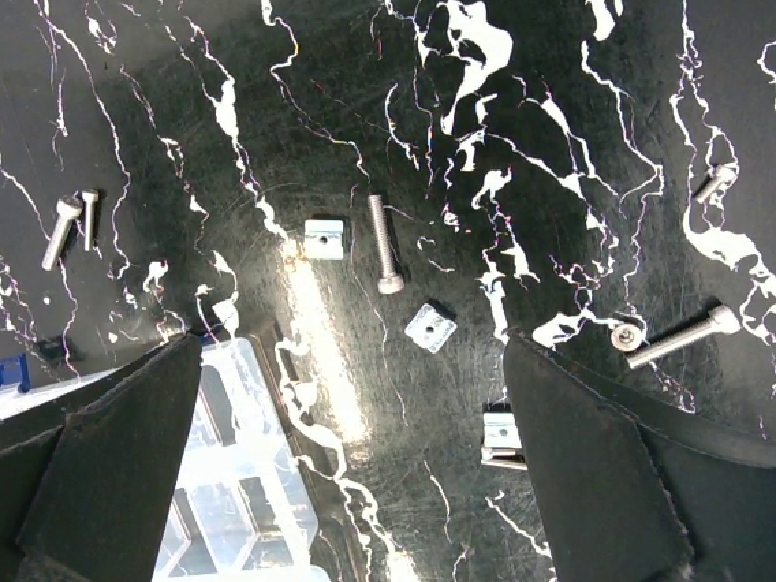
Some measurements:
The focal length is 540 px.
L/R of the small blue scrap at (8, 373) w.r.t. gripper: left
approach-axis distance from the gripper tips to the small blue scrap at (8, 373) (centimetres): 8.5
